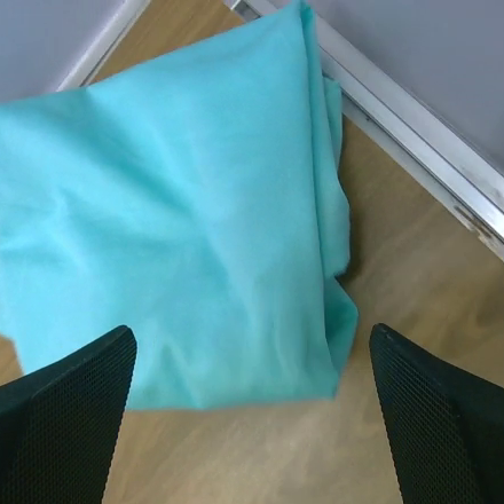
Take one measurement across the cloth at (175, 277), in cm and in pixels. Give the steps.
True size ≈ 19.7 cm
Endpoints: (143, 63), (195, 408)
Apparent size = √((195 - 143)² + (408 - 63)²) = 349 px
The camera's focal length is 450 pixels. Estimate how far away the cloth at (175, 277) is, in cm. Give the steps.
Distance from the camera = focal length × true size / apparent size = 450 × 19.7 / 349 = 25.4 cm
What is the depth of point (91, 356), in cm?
11.7
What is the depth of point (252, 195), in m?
0.216
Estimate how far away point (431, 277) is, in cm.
22.9
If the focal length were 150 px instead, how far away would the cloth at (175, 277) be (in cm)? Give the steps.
Distance from the camera = focal length × true size / apparent size = 150 × 19.7 / 349 = 8.5 cm
